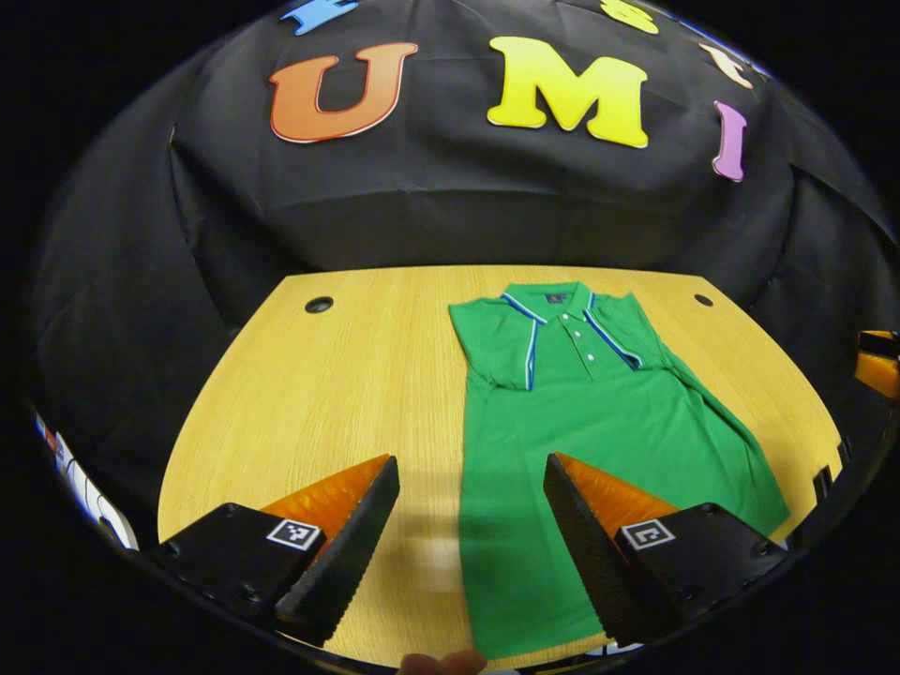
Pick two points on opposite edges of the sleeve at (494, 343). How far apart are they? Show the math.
Physical size ≈ 9.9 cm
Edge pixels: (458, 340), (533, 347)
Apparent size = √((533 - 458)² + (347 - 340)²) = 75 px
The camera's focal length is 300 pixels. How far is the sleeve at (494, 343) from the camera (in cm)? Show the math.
Depth = focal length × physical size / apparent size = 300 × 9.9 / 75 = 39.6 cm
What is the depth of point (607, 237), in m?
0.584
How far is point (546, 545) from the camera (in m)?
0.188
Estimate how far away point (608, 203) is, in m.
0.519
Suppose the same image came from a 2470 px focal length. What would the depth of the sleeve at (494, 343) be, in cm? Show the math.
Depth = focal length × physical size / apparent size = 2470 × 9.9 / 75 = 326.0 cm
